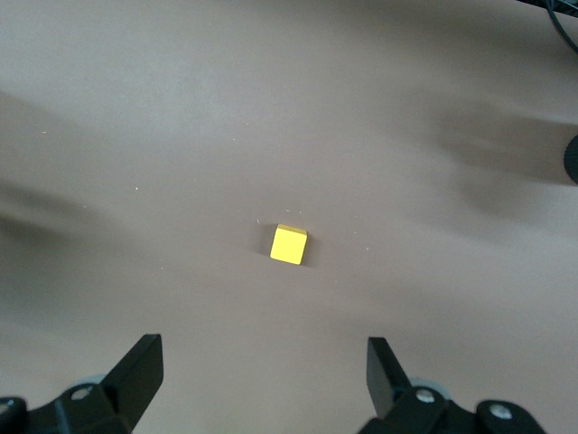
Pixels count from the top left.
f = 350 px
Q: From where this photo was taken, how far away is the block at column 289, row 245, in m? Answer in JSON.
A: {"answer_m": 0.554}
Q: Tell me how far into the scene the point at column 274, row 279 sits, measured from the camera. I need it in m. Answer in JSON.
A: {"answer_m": 0.612}
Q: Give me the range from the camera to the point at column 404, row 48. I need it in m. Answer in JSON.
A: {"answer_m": 0.551}
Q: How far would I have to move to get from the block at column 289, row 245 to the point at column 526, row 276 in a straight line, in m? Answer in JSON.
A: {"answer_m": 0.406}
